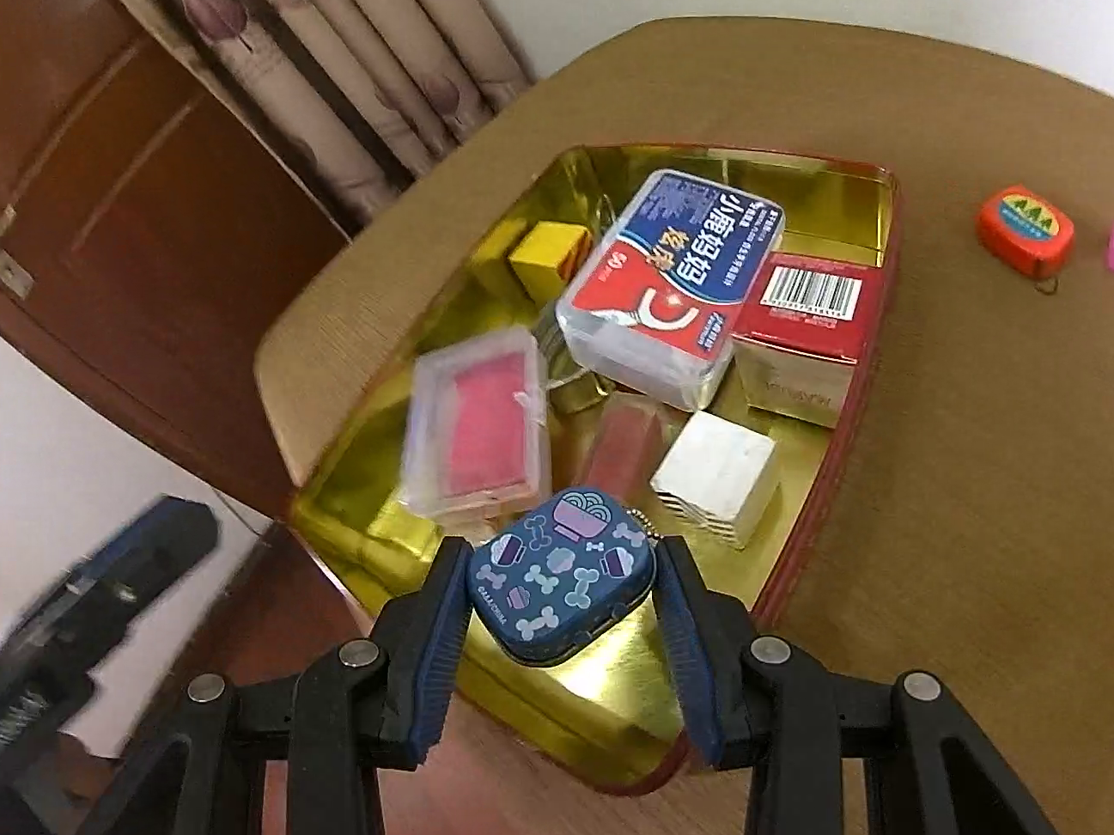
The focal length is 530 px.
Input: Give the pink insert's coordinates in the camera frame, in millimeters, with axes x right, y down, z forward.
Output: [-29, 3, 200]
